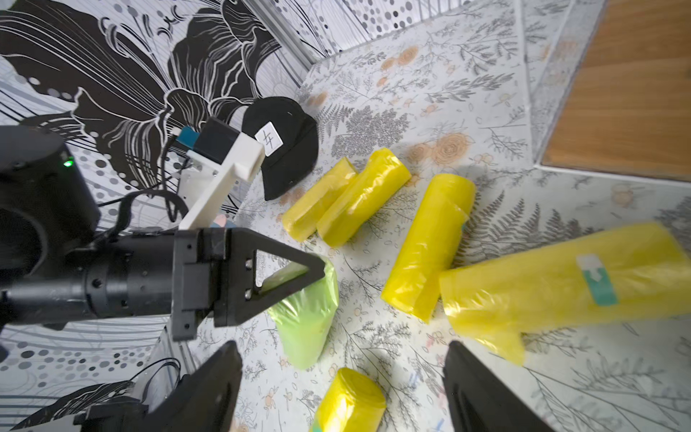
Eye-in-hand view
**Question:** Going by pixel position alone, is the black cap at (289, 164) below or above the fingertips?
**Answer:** above

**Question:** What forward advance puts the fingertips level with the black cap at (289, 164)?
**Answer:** 0.423 m

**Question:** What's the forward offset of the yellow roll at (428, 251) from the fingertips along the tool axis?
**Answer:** 0.123 m

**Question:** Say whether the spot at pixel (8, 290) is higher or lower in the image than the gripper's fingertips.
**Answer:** higher

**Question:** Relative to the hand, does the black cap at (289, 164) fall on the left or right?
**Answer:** left

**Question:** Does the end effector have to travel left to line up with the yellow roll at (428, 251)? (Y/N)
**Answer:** N

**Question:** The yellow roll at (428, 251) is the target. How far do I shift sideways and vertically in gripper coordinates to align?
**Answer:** right: 0.078 m, down: 0.038 m

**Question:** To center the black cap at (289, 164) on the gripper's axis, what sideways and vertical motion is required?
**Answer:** left: 0.112 m, down: 0.045 m

